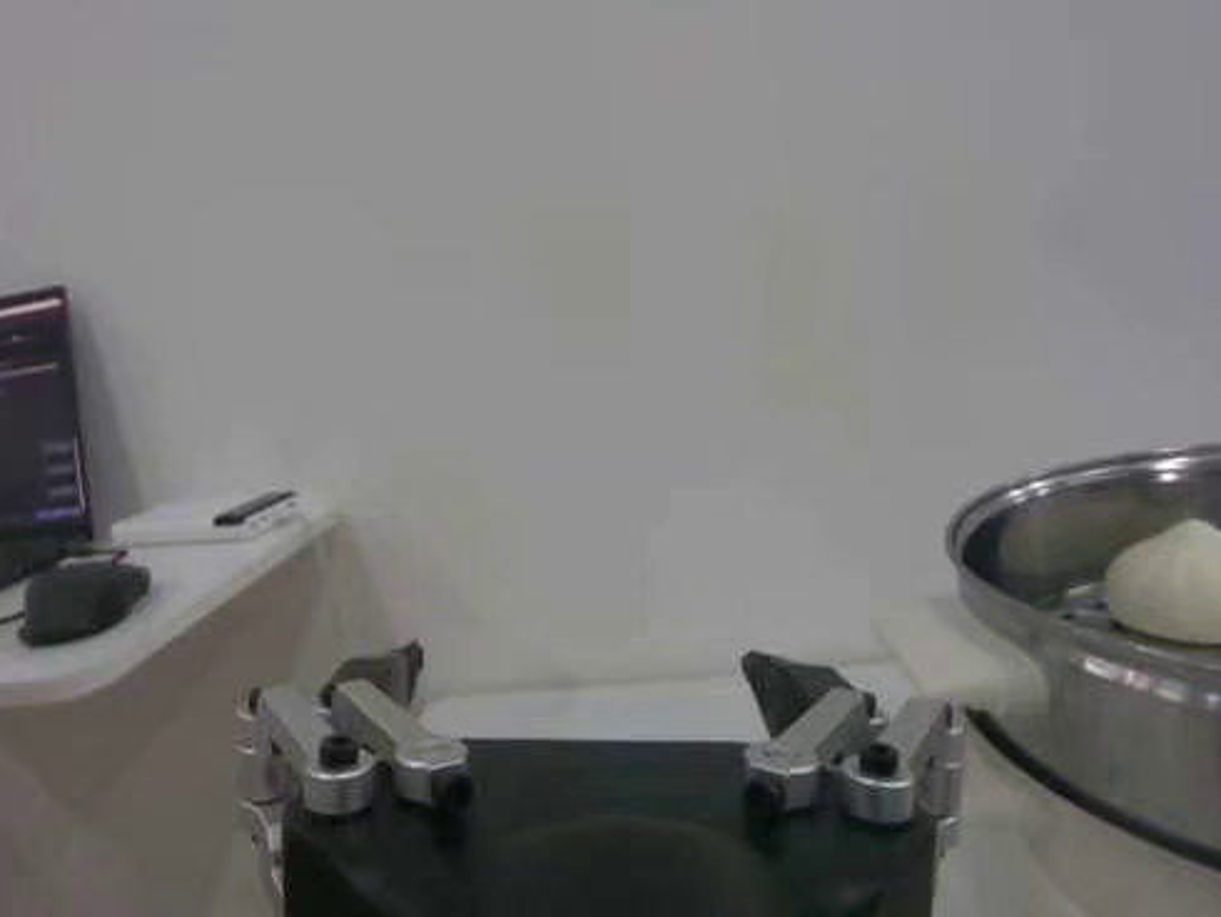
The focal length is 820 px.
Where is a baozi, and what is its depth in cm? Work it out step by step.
Pixel: (1194, 579)
Opposite edges: (1196, 519), (1196, 644)
Size in pixels = 644 - 519 = 125 px
Real size ≈ 6.3 cm
Distance = focal length · real size / size in pixels = 820 · 6.3 / 125 = 41.3 cm
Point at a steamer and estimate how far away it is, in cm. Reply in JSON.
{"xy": [1149, 711], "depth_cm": 27.3}
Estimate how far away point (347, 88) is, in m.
0.729
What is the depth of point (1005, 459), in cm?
67.4
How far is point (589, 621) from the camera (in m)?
0.772
